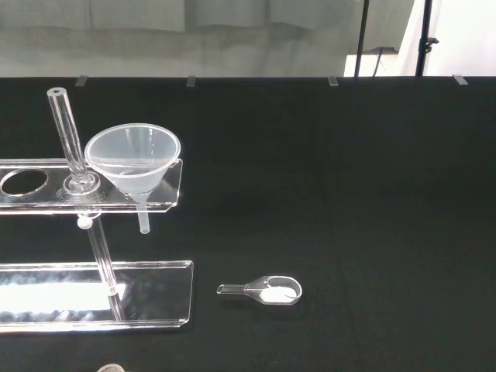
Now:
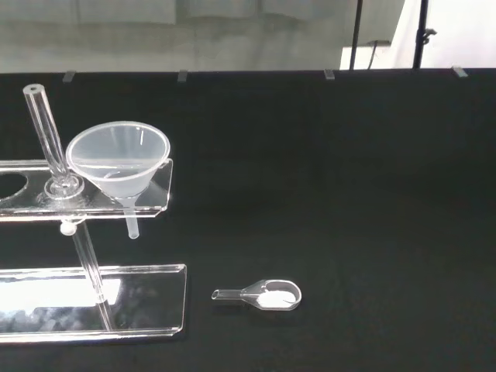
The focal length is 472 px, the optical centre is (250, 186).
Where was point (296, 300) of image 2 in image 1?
[297, 295]
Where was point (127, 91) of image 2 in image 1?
[137, 96]
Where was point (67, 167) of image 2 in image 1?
[85, 165]
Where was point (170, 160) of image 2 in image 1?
[180, 160]
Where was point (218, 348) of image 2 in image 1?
[223, 339]
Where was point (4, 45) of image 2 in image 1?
[18, 50]
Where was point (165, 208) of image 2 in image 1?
[175, 203]
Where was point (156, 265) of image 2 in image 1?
[165, 261]
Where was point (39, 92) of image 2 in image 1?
[61, 95]
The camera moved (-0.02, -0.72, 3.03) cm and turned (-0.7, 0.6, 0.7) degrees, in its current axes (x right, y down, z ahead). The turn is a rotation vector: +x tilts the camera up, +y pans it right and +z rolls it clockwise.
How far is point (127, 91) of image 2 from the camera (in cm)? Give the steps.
In image 1: (137, 96)
Lens distortion: small
With the camera's turn undone = (137, 96) rotated by (0.7, -0.6, -0.7) degrees = (130, 91)
Disparity in x = 130 − 127 = 3 px, too small to triangulate
Depth by eye ≈ 93.9 cm
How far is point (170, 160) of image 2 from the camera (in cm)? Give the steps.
In image 1: (180, 160)
Lens distortion: small
With the camera's turn undone = (180, 160) rotated by (0.7, -0.6, -0.7) degrees = (175, 155)
Disparity in x = 175 − 170 = 5 px, too small to triangulate
Depth by eye ≈ 46.9 cm
